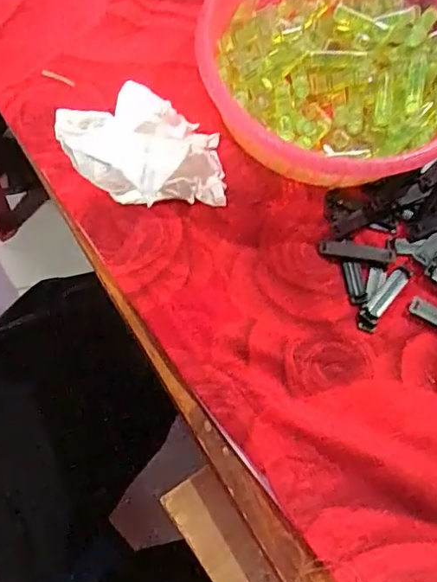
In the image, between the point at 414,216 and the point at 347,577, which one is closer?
the point at 347,577

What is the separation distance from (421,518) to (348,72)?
27.3 cm

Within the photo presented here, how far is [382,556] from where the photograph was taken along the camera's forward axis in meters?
0.284

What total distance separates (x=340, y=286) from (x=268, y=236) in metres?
0.052

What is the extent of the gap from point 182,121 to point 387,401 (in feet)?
0.673

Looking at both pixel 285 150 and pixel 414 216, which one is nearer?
pixel 285 150

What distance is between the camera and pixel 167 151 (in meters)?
0.298

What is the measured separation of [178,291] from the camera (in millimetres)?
323

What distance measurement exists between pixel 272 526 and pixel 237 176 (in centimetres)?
20.9

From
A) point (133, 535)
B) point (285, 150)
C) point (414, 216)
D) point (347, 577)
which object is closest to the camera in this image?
point (347, 577)

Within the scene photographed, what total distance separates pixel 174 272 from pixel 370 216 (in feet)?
0.424

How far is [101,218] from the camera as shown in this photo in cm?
33.2

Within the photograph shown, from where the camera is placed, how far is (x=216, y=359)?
12.23 inches

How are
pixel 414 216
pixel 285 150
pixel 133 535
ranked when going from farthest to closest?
pixel 133 535 > pixel 414 216 > pixel 285 150

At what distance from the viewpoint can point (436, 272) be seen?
343 millimetres

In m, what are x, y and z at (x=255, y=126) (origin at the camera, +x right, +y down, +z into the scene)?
(0.020, -0.091, 0.317)

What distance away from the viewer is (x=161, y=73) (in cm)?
37.7

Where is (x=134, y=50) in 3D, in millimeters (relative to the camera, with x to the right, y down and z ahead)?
(-56, -160, 377)

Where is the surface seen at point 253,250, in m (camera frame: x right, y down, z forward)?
(0.020, -0.024, 0.339)

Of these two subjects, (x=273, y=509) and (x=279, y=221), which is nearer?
(x=273, y=509)

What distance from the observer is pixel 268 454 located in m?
0.295

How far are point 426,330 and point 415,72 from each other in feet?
0.524

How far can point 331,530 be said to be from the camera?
0.285 metres
